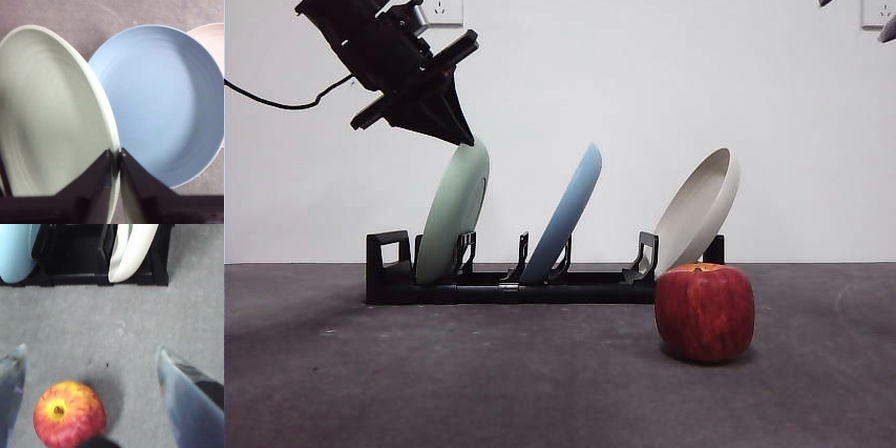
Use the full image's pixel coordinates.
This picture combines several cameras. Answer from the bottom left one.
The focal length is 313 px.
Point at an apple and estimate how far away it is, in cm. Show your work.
Position in the image: (69, 414)
Opposite edges: (36, 434), (97, 396)
Apparent size = √((97 − 36)² + (434 − 396)²) = 72 px
Real size ≈ 7.1 cm
Depth = focal length × real size / apparent size = 313 × 7.1 / 72 = 30.9 cm
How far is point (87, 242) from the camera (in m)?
0.504
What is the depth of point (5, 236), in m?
0.354
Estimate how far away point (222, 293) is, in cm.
38.4
